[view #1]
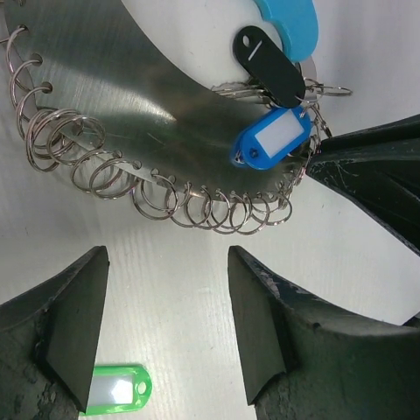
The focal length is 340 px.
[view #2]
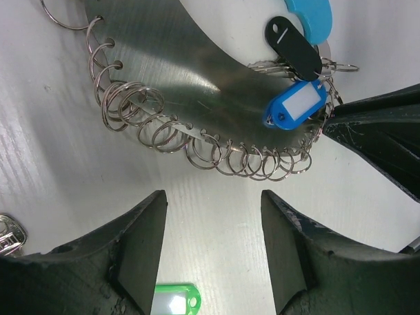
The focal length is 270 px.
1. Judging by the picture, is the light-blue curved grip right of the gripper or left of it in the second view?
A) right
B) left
A
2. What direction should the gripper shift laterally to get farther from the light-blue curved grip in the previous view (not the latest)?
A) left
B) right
A
